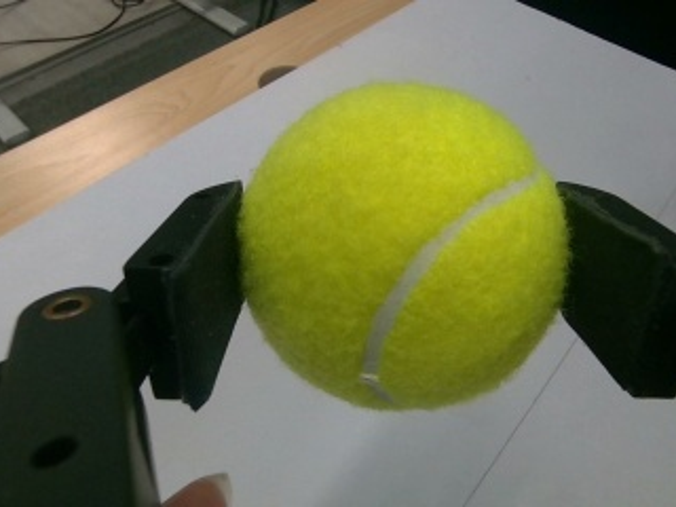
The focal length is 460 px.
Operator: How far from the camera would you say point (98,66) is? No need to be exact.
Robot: Around 159 cm.
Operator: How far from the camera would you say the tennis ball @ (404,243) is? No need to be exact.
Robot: Around 6 cm.
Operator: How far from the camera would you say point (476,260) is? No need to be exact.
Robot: Around 6 cm.
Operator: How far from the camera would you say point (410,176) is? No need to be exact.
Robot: Around 6 cm.
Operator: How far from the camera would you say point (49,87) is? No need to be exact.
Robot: Around 152 cm.
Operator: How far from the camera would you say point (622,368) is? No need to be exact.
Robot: Around 7 cm.
